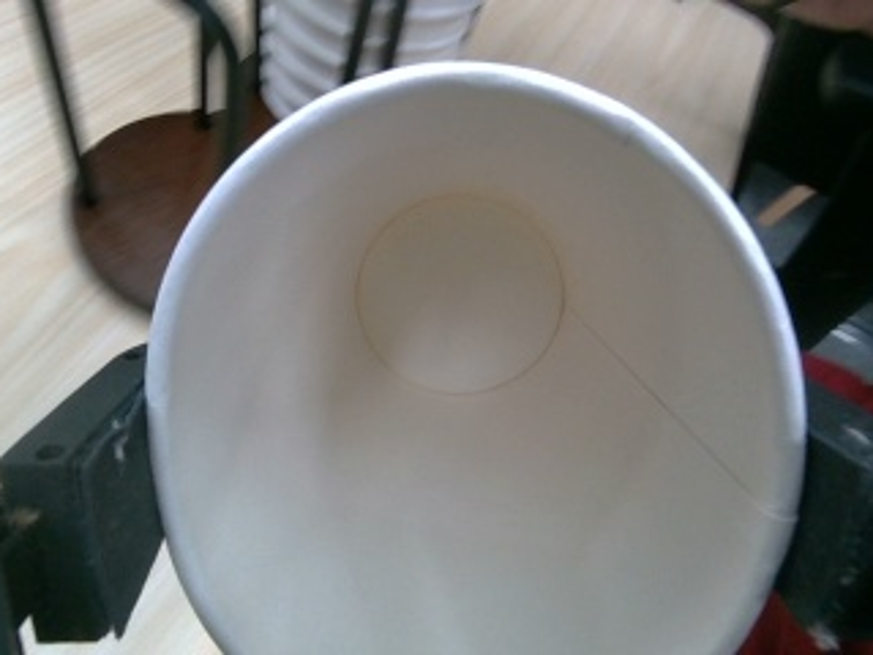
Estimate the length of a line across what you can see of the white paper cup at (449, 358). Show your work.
True size ≈ 7.9 cm
Opposite edges: (148, 358), (797, 358)
Apparent size = 797 - 148 = 649 px
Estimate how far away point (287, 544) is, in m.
0.092
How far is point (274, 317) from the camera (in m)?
0.098
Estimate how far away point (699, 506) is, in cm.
8.3
